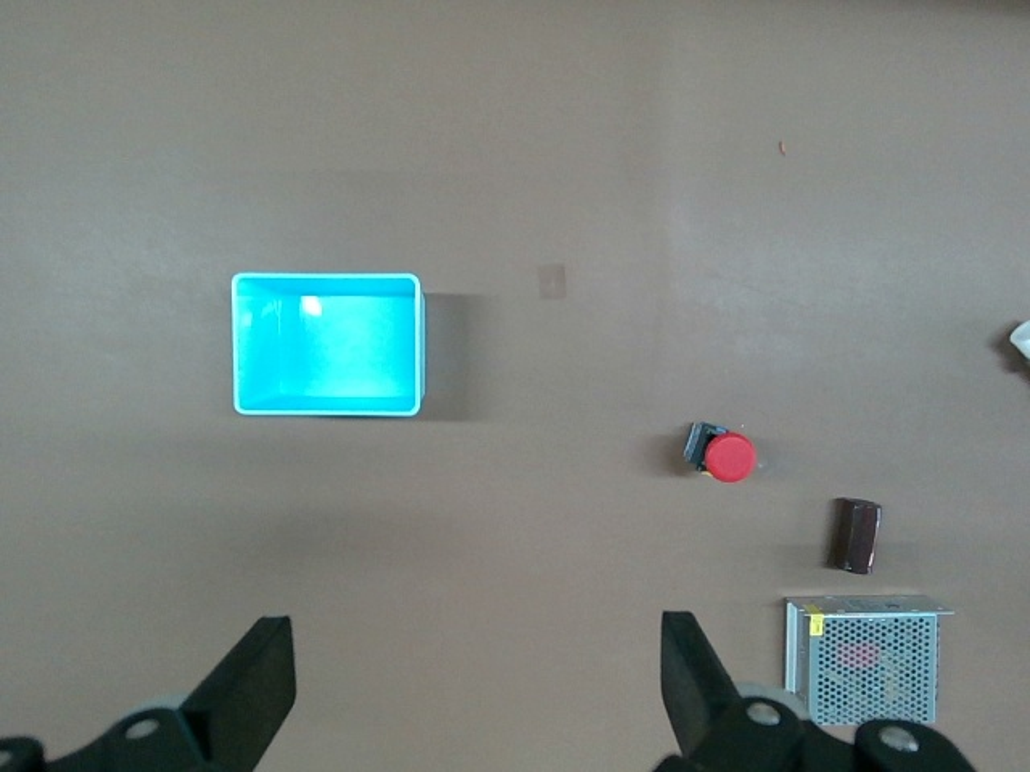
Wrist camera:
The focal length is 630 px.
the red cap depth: 473 millimetres
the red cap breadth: 38 millimetres
